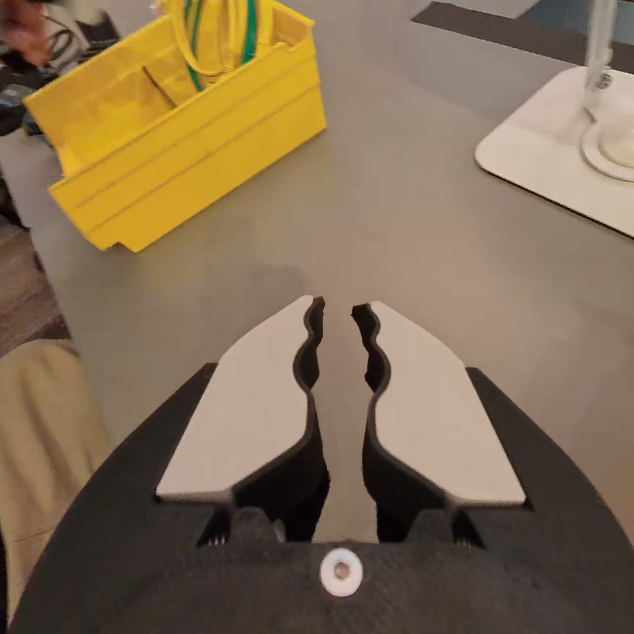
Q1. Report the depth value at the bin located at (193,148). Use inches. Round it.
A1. 14 in

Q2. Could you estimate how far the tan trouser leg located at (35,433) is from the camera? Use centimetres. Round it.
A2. 33 cm

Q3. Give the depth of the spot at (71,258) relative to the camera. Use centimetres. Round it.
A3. 45 cm

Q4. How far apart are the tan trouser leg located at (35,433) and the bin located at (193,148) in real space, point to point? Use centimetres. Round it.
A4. 30 cm

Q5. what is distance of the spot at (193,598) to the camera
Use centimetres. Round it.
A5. 5 cm

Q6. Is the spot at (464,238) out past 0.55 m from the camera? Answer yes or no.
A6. no

